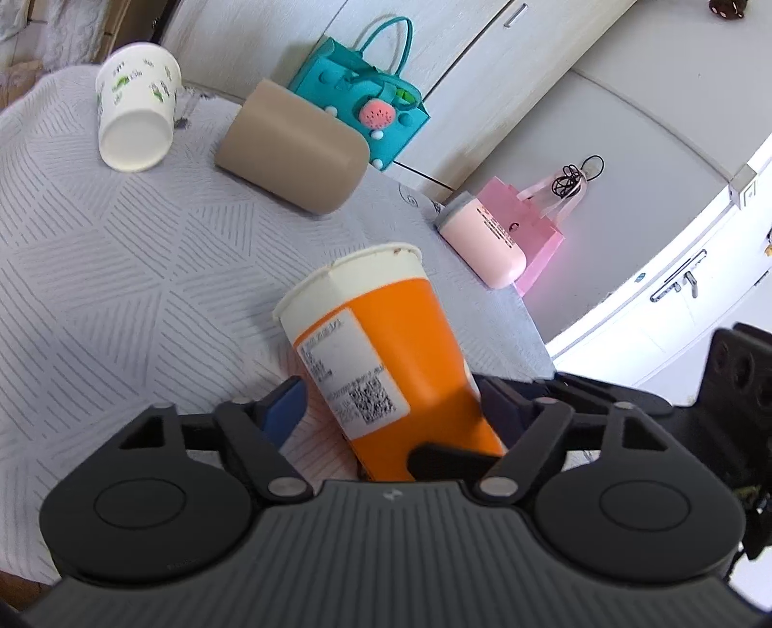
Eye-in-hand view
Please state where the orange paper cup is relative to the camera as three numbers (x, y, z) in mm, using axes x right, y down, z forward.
[-10, 10, 143]
